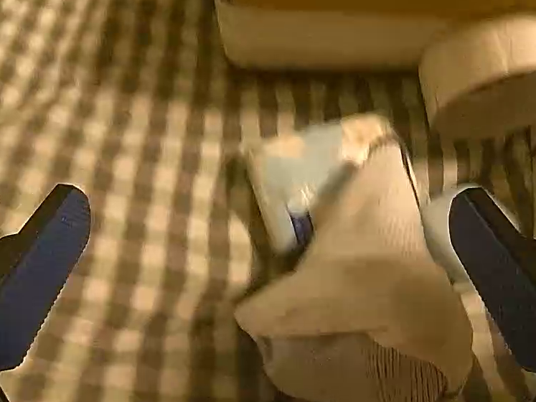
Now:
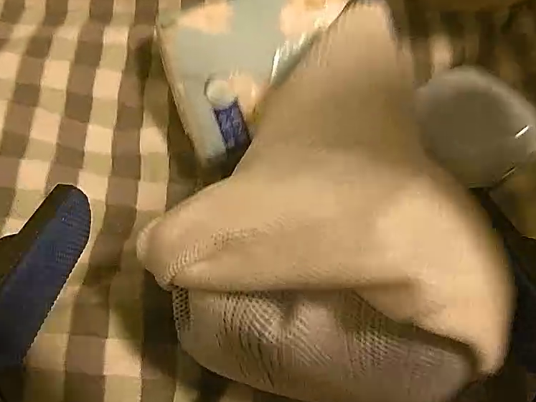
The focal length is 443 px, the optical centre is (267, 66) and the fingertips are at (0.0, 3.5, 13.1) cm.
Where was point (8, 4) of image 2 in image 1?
[118, 113]
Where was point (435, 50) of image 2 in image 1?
[446, 170]
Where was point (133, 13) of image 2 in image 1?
[221, 131]
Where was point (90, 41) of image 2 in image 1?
[189, 153]
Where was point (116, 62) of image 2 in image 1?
[210, 171]
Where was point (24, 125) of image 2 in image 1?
[143, 217]
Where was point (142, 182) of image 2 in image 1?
[231, 262]
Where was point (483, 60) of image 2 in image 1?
[482, 177]
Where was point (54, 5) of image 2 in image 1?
[156, 118]
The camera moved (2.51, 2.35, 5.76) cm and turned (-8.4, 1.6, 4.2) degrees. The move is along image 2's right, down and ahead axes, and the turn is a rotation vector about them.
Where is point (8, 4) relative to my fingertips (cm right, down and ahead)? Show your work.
In image 1: (118, 113)
Lens distortion: too large to triangulate
Depth ≈ 16.0 cm
Right of the camera ≈ -10.7 cm
Down from the camera ≈ -2.5 cm
From the fingertips = (right, down, depth) − fingertips = (-10.7, -2.5, 16.0) − (0.0, 3.5, 13.1) = (-10.7, -6.0, 2.9) cm
Would closing now pinch that exact spot? no
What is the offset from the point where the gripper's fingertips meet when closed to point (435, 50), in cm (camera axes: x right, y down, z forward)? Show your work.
In image 1: (446, 170)
Lens distortion: too large to triangulate
Depth ≈ 17.3 cm
Right of the camera ≈ 6.9 cm
Down from the camera ≈ -0.6 cm
From the fingertips = (right, down, depth) − fingertips = (6.9, -0.6, 17.3) − (0.0, 3.5, 13.1) = (6.9, -4.1, 4.2) cm
Would closing now pinch that exact spot? no
